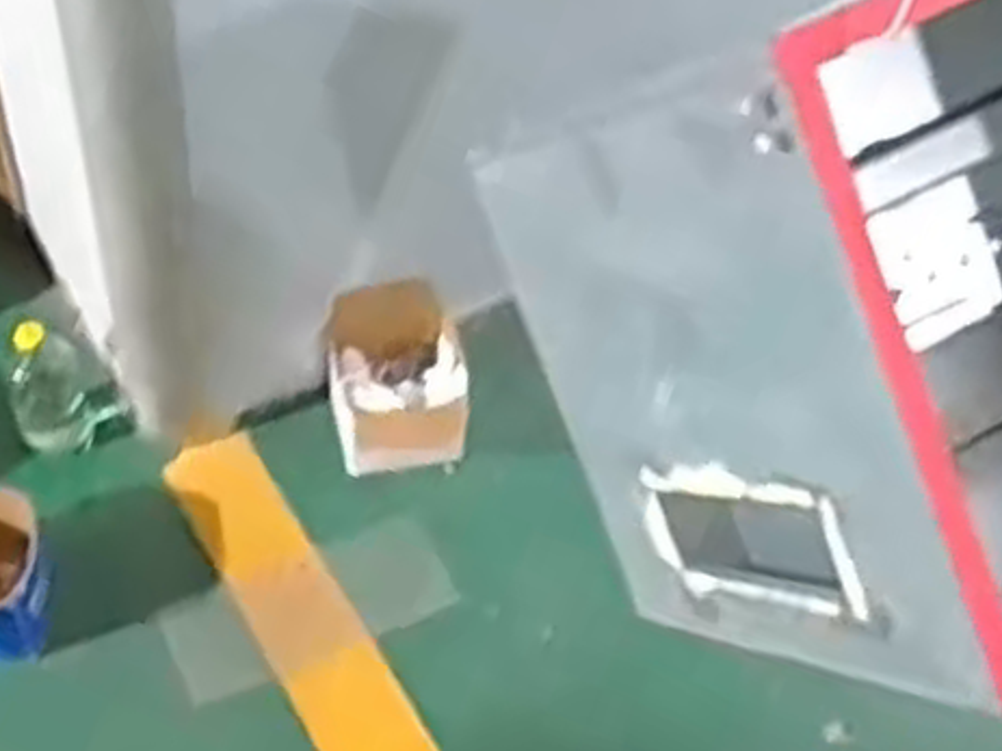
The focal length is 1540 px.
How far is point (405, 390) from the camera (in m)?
1.591
